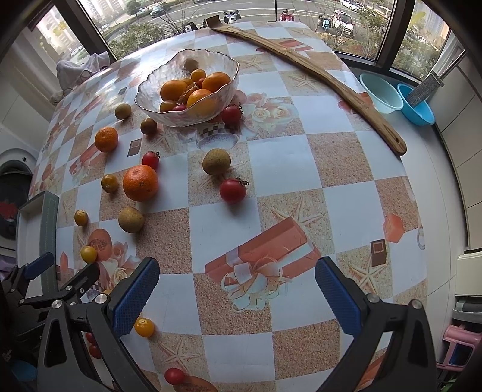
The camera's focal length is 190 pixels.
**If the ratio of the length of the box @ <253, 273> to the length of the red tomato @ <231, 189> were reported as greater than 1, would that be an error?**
No

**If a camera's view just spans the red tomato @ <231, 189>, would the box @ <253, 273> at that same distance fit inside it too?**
No

